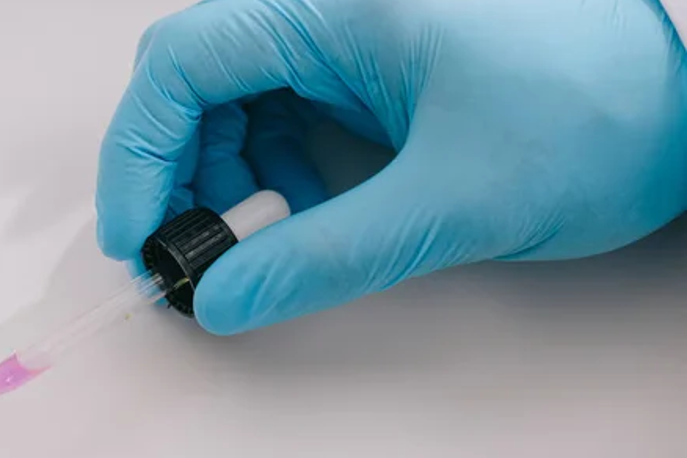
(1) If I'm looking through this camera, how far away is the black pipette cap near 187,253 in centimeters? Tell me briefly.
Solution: The depth is 25.6 cm.
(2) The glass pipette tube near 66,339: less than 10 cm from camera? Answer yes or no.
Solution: no
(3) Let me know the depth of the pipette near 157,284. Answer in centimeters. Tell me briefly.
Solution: Close to 26.8 cm.
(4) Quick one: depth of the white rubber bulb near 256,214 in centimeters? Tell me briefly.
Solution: Its depth is about 26.4 cm.
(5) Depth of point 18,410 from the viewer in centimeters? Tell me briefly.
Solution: About 26.7 cm from the camera.
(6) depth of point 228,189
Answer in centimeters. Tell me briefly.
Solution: Roughly 28.2 cm.
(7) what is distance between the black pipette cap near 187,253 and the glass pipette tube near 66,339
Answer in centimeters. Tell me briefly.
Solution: My estimate is 3.6 cm.
